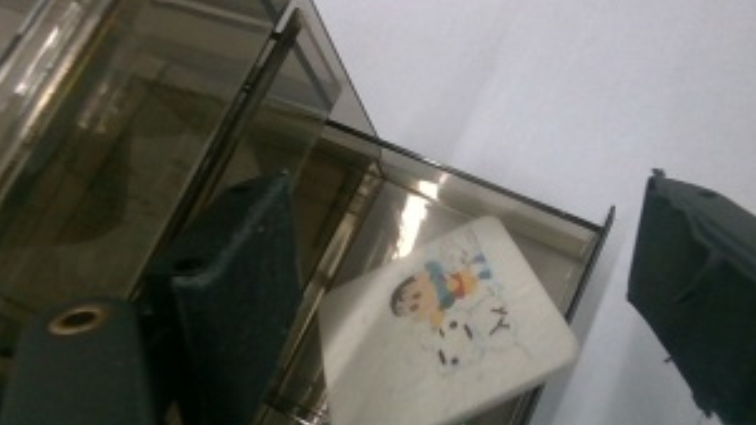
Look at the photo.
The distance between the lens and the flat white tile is 137 mm.
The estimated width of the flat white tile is 62 mm.
